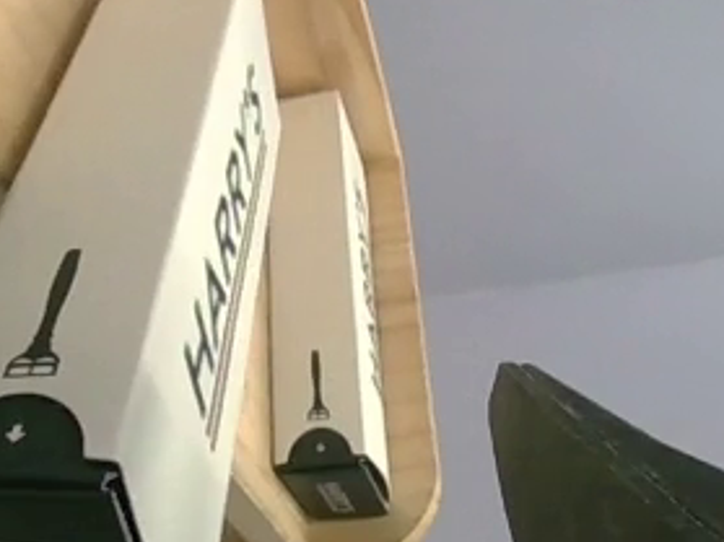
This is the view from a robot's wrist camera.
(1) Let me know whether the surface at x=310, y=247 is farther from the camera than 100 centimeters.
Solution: no
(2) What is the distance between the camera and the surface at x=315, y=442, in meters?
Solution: About 0.35 meters from the camera.
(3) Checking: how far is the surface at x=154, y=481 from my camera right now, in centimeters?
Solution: I'd say 14 centimeters.
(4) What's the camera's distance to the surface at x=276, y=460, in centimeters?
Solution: About 35 centimeters from the camera.
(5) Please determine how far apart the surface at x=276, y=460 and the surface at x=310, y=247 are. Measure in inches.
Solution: Estimated: 3 inches.
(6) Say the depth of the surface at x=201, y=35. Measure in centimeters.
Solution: Close to 21 centimeters.
